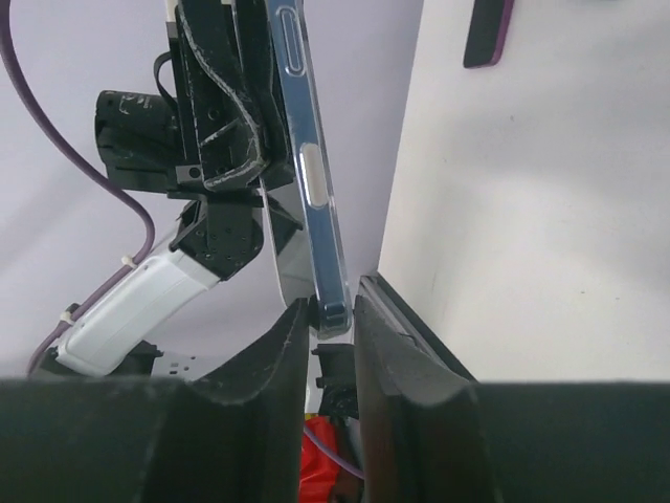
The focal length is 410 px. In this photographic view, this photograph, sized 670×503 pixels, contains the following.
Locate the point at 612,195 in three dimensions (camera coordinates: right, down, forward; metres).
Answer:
(0.199, -0.044, 0.291)

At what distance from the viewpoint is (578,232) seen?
318 millimetres

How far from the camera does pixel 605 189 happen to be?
0.297 m

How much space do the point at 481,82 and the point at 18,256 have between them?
754mm

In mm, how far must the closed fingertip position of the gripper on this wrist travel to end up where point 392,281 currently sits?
544

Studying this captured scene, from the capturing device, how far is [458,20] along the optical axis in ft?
1.705

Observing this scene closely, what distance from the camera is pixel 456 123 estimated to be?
506 millimetres

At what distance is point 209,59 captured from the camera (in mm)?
196

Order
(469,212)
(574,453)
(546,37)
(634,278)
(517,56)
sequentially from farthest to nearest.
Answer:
(469,212)
(517,56)
(546,37)
(634,278)
(574,453)

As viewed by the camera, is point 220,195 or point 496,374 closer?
point 220,195

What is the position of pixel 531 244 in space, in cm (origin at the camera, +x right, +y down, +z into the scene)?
(17.7, -1.1, 36.9)

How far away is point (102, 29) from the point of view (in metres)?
0.607

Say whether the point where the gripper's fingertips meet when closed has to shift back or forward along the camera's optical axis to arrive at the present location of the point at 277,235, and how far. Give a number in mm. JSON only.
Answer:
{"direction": "forward", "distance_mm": 38}

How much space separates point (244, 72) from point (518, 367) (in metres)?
0.339

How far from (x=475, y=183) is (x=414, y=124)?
0.217 metres

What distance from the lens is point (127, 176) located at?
29.7cm

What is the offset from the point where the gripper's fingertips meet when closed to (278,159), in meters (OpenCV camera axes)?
(-0.023, -0.059, 0.024)

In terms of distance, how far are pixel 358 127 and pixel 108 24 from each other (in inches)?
16.68

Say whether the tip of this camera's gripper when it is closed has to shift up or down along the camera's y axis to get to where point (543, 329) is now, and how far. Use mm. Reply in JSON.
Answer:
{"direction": "down", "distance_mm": 44}

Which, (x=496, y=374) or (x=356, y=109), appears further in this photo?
(x=356, y=109)

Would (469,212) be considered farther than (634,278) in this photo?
Yes

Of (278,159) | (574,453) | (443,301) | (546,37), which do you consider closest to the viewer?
(574,453)

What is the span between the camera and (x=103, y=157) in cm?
28.5

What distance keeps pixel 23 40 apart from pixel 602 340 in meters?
0.799

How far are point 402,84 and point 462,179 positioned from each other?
13.29 inches

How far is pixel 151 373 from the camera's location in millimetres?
442

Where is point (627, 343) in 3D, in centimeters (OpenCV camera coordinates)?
(19.7, 5.8, 27.4)
